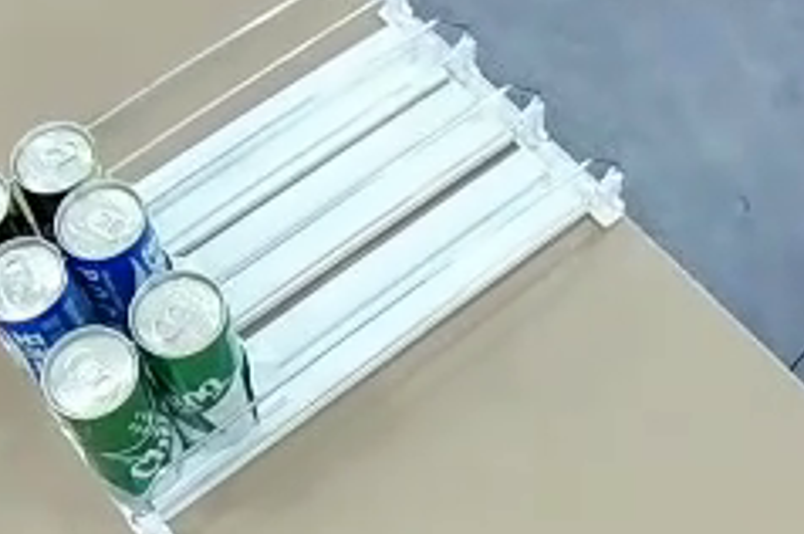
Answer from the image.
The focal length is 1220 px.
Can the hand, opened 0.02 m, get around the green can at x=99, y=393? Nope
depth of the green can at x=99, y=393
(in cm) The green can at x=99, y=393 sits about 59.8 cm away.
